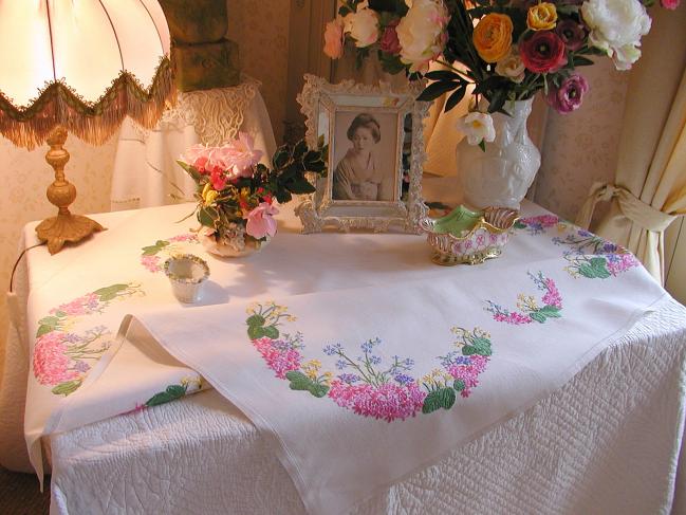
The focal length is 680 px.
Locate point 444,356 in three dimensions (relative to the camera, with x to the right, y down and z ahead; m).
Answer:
(0.14, 0.14, 0.95)

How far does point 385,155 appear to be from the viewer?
1245mm

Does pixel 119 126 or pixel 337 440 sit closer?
pixel 337 440

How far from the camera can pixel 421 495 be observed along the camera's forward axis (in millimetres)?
918

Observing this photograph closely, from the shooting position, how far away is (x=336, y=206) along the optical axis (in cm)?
127

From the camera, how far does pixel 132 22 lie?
106cm

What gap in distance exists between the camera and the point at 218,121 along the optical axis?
1676 millimetres

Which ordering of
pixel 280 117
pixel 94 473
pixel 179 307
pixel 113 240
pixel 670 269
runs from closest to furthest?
pixel 94 473, pixel 179 307, pixel 113 240, pixel 670 269, pixel 280 117

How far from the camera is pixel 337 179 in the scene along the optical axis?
1.25 m

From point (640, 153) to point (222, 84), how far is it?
975 millimetres

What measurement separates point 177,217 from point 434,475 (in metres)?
0.73

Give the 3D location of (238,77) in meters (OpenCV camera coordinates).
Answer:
(-0.27, -0.46, 1.73)

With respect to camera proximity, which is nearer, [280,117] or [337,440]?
[337,440]

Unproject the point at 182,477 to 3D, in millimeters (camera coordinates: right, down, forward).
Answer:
(-188, 257, 799)

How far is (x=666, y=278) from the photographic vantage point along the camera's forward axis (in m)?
1.56

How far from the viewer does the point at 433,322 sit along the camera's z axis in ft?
3.33

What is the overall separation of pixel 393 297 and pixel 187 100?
0.88 m

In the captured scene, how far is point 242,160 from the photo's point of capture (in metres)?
1.15

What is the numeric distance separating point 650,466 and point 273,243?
2.46 ft

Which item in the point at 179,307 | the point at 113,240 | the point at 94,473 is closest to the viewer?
the point at 94,473

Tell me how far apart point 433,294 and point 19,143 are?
0.67 m

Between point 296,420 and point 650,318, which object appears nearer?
point 296,420

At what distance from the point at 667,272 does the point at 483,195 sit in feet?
1.79
